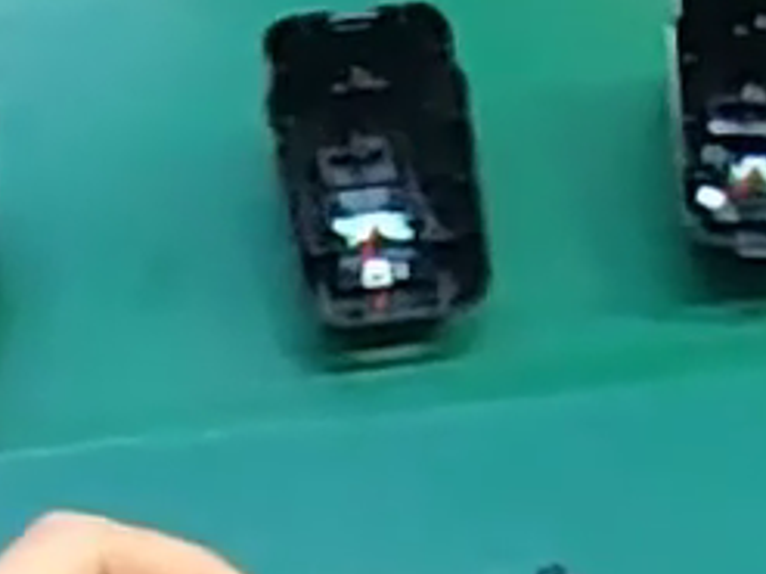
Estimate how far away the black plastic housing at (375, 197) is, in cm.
45.0
